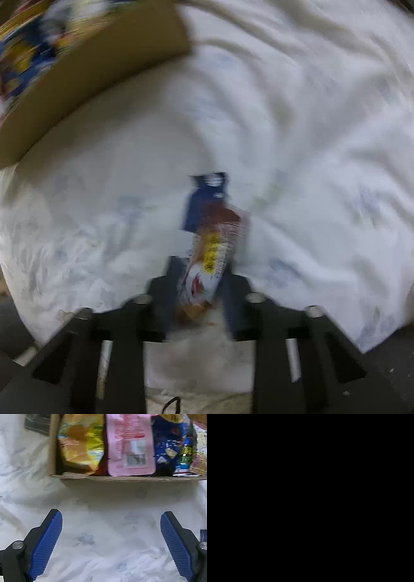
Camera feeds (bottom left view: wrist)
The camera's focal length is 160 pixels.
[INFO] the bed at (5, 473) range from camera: 9.1 in.
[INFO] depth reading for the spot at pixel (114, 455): 7.8 in.
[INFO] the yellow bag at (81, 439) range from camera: 6.9 in.
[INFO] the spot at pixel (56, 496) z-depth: 9.3 in.
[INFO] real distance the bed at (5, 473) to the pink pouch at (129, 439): 8.1 in.
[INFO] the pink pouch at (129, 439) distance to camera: 7.5 in.
